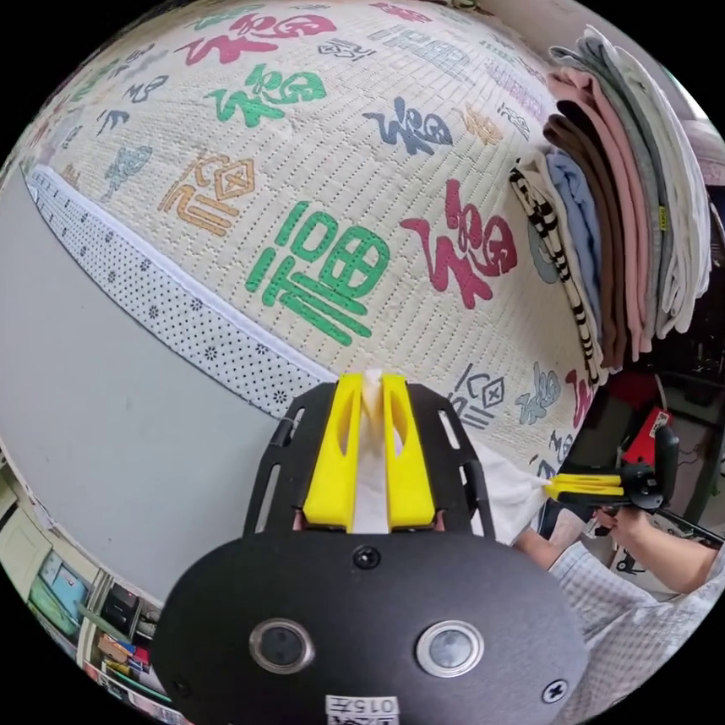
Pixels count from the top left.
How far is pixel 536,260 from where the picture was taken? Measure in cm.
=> Roughly 19.6 centimetres.
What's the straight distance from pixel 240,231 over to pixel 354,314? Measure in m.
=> Roughly 0.099 metres.
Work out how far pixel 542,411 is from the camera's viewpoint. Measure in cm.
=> Roughly 22.6 centimetres.
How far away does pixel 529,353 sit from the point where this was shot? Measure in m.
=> Roughly 0.208 metres.
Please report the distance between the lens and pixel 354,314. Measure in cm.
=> Roughly 16.2 centimetres.
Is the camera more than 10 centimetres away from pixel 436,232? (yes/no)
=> Yes.
